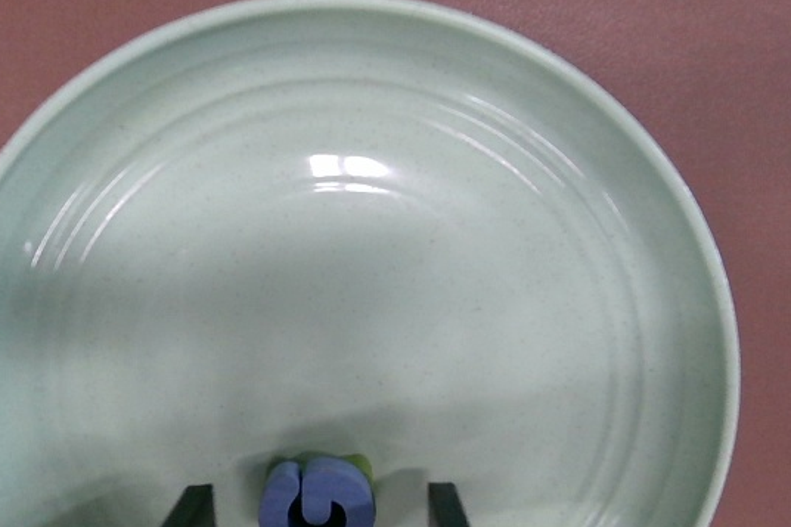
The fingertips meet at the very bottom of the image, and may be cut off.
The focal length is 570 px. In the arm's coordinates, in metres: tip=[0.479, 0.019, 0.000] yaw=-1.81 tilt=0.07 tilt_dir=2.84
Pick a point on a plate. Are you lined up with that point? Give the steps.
Plate: at (332, 223)
Going straight down, the gripper lands at: (319, 508)
Error right in the image ≈ 0.006 m
Error up in the image ≈ 0.081 m
Image right, in the arm's axes = (cos(yaw), sin(yaw)) = (cos(-1.81), sin(-1.81)) = (-0.237, -0.972)
Image up, in the arm's axes = (-sin(yaw), cos(yaw)) = (0.972, -0.237)
Move = error right × image right + error up × image up = 0.006 × (-0.237, -0.972) + 0.081 × (0.972, -0.237) = (0.077, -0.025) m
New position = tip + move = (0.479, 0.019) + (0.077, -0.025) = (0.556, -0.006) m
Length of the move = √(0.077² + (-0.025)²) = 0.081 m
Lined up (within 0.02 m)? 0.081 ≥ 0.02, so no
